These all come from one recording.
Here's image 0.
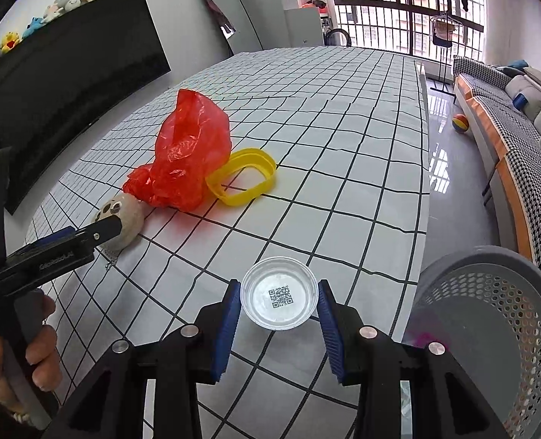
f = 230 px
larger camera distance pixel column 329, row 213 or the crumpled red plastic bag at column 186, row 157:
pixel column 329, row 213
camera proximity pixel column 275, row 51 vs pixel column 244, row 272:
pixel column 244, row 272
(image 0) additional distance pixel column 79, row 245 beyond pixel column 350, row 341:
4.9 cm
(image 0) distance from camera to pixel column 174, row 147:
17.5 cm
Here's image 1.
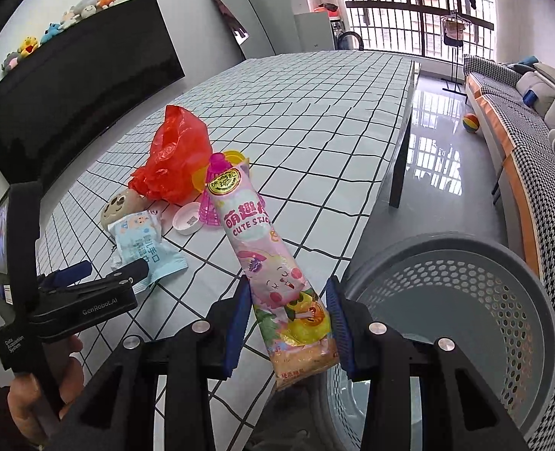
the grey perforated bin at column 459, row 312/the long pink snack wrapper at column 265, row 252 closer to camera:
the long pink snack wrapper
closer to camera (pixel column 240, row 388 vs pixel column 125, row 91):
pixel column 240, row 388
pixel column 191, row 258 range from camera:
22.0 cm
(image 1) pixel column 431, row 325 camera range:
26.5 cm
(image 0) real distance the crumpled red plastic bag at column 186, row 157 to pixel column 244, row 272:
10.1 cm
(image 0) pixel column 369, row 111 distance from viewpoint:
30.8 cm
